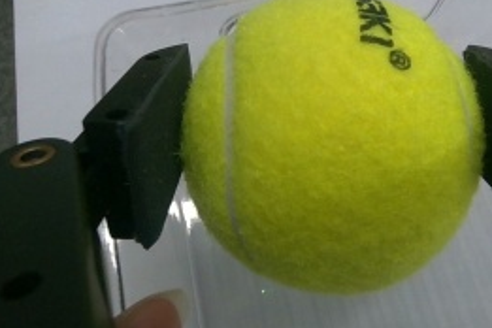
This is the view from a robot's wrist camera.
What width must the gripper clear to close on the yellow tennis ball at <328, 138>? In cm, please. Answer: I'd put it at 6.7cm.
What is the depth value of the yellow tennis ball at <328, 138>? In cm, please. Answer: I'd estimate 7.5cm.
